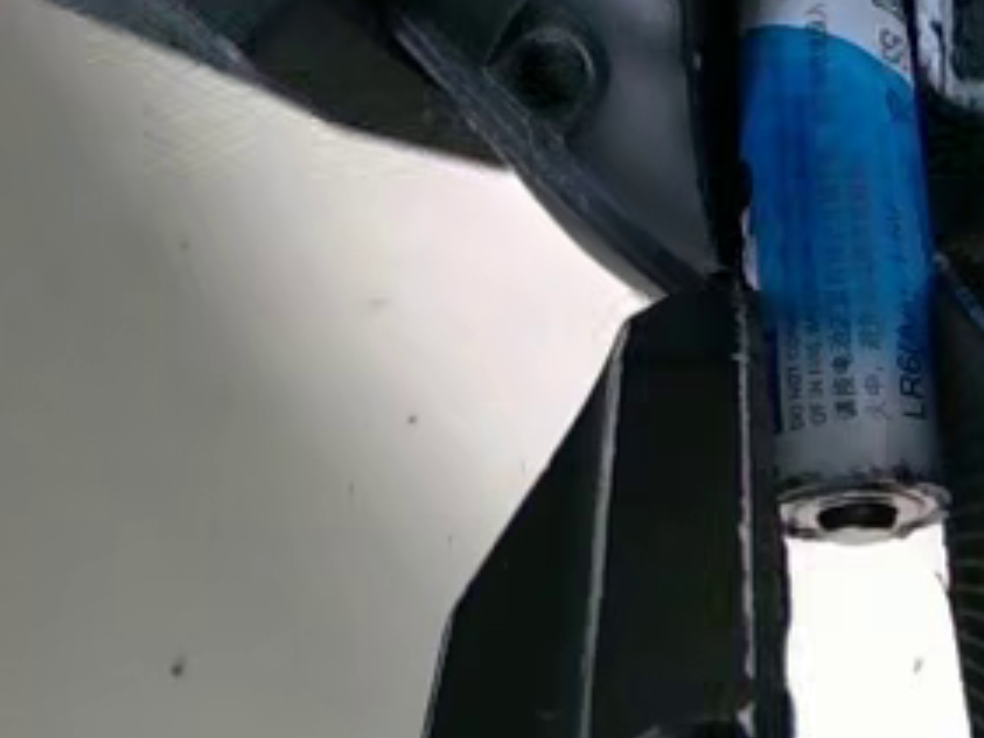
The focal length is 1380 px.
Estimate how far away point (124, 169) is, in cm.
13.6
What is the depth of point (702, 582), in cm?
6.4
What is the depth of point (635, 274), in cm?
11.0
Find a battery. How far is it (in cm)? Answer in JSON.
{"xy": [838, 260], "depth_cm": 9.4}
